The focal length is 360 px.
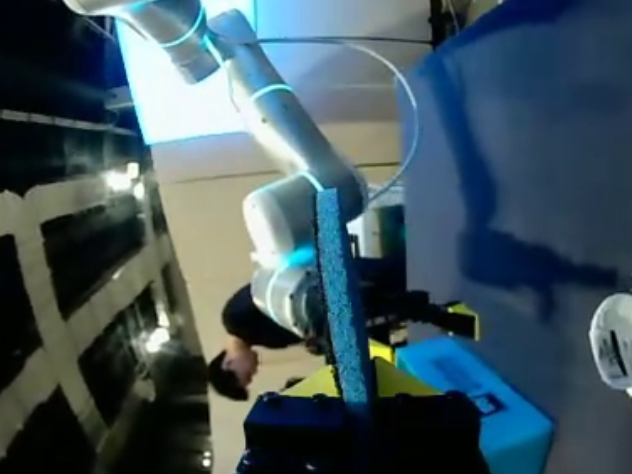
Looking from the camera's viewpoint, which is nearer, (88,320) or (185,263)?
(185,263)

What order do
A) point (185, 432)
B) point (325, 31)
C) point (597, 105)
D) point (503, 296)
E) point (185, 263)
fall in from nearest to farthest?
point (597, 105), point (503, 296), point (325, 31), point (185, 263), point (185, 432)

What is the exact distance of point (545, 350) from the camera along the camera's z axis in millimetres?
422

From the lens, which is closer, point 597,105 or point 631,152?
point 631,152

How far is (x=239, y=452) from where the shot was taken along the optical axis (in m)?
2.262

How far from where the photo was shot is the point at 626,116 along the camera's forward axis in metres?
0.248

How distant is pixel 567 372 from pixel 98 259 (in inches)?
231.85

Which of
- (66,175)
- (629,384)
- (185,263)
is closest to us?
(629,384)

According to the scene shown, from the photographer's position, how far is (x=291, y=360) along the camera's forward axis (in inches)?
109.83

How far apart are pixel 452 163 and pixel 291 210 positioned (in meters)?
0.395

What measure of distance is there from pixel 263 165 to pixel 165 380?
5.704 m

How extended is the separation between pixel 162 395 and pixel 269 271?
6.700 m

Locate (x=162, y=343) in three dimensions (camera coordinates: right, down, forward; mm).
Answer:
(-3084, 2098, 6365)

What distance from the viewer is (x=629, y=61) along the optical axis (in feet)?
0.728

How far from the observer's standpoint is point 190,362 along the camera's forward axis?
631.7 centimetres

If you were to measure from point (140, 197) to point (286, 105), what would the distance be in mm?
5976

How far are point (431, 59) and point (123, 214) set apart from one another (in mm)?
6001

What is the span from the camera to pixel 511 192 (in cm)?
48.6

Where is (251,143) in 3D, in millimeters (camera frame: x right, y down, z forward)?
(-400, -557, 2080)

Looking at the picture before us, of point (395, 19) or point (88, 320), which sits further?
point (88, 320)

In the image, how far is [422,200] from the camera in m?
0.856

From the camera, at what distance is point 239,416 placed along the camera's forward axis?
249.7cm

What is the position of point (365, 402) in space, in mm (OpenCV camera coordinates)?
(11, 41, 81)
